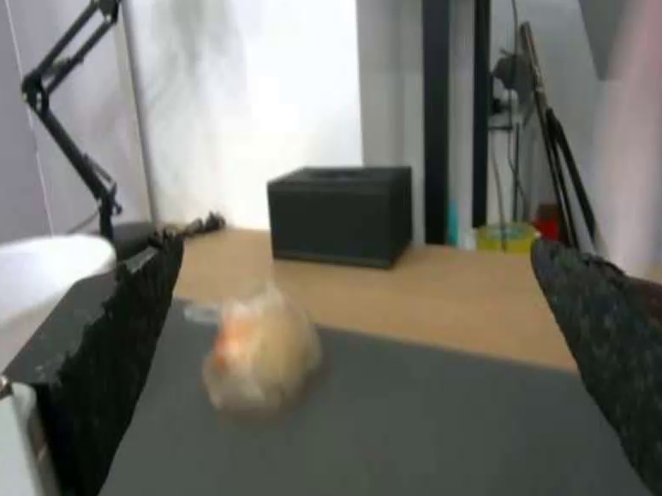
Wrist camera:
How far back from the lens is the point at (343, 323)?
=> The point at (343, 323) sits about 47.3 centimetres away.
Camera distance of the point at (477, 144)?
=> That's 120.3 centimetres.
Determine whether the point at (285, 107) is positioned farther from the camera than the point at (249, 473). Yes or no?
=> yes
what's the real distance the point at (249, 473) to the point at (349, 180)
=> Estimated: 36.6 centimetres.
